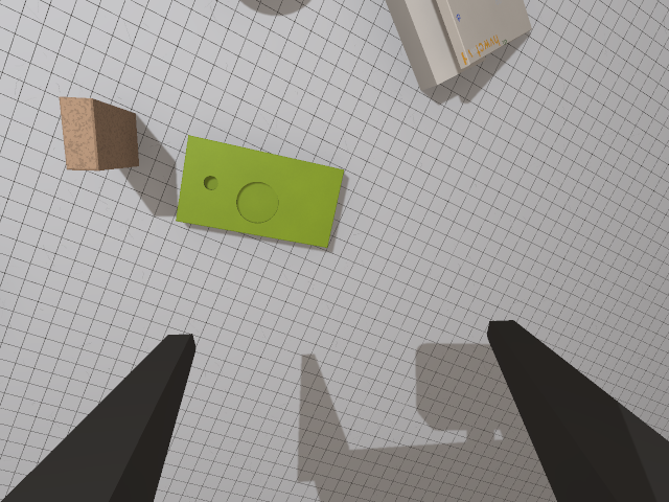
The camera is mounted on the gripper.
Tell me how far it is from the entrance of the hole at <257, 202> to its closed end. about 0.3 centimeters
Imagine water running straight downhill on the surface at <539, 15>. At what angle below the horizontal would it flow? about 0 deg
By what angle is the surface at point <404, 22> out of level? about 90 deg
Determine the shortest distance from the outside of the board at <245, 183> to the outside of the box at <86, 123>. about 3.0 centimeters
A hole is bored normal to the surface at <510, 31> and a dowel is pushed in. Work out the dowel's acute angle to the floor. about 61 deg
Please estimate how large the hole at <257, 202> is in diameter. about 2.8 centimeters
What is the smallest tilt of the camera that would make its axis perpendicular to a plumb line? about 73 deg
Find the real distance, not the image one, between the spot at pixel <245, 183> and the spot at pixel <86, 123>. about 9.9 centimeters
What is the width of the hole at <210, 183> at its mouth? about 0.9 centimeters
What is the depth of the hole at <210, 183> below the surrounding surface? about 0.6 centimeters
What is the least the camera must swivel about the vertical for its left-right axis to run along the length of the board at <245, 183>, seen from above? about 12 deg
